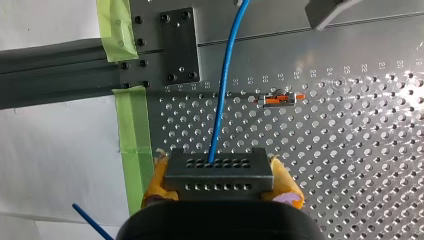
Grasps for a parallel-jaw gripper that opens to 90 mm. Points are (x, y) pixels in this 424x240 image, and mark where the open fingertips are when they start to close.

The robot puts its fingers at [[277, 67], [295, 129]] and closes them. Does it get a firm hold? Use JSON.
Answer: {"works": true}

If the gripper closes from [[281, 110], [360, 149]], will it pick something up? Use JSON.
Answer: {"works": false, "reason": "finger_hits_object"}

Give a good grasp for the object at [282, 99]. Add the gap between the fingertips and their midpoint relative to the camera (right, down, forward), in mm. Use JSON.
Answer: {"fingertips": [[282, 82], [283, 117]], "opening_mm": 32, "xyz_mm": [62, -25, 268]}

